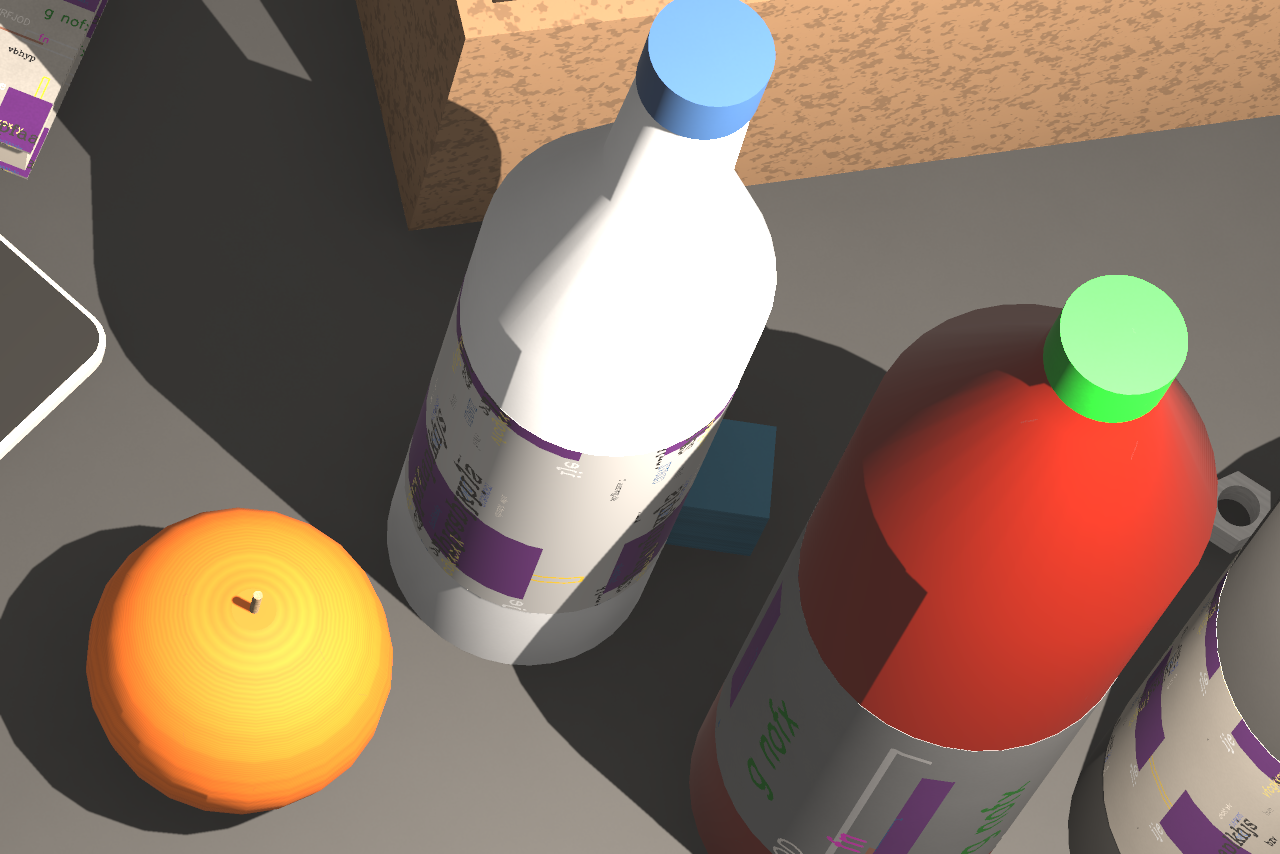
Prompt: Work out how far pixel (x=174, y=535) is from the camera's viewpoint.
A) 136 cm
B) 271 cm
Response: A) 136 cm

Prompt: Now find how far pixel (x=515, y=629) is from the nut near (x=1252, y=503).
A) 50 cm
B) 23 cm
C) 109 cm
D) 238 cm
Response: B) 23 cm

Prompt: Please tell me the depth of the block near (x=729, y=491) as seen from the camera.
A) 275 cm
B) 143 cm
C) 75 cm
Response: B) 143 cm

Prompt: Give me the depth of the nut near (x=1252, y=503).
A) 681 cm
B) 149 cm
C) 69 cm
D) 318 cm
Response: B) 149 cm

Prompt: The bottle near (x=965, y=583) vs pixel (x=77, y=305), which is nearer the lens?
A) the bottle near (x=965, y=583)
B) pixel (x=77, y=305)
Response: A) the bottle near (x=965, y=583)

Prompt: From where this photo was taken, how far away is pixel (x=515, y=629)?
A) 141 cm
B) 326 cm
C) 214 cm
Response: A) 141 cm

